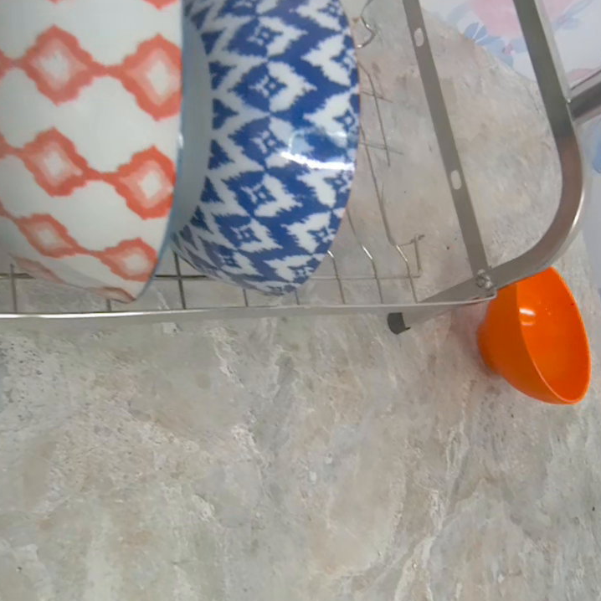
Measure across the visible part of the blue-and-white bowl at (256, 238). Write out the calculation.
True size: about 4.6 cm
Opposite edges: (213, 127), (357, 135)
Apparent size = sqrt((357 - 213)^2 + (135 - 127)^2) = 144 px
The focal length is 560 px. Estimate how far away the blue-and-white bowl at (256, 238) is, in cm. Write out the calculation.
Distance = focal length * true size / apparent size = 560 * 4.6 / 144 = 17.9 cm
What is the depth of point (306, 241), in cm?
19.4
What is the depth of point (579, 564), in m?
0.491
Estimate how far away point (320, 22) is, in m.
0.179
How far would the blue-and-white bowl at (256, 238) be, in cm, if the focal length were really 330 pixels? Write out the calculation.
Distance = focal length * true size / apparent size = 330 * 4.6 / 144 = 10.5 cm
